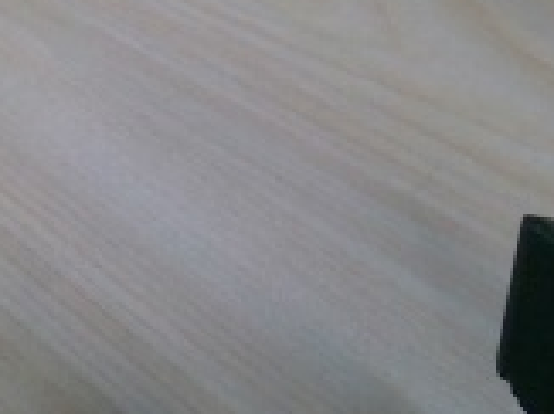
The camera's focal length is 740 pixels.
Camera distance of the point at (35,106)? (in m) ~0.149 meters
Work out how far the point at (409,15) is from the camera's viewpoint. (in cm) ~17.0 centimeters
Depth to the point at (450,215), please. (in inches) ~5.8 inches
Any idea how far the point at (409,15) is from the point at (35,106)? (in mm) ~84 millimeters
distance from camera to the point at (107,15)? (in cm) ~16.2 centimeters
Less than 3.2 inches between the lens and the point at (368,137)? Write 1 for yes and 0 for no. 0
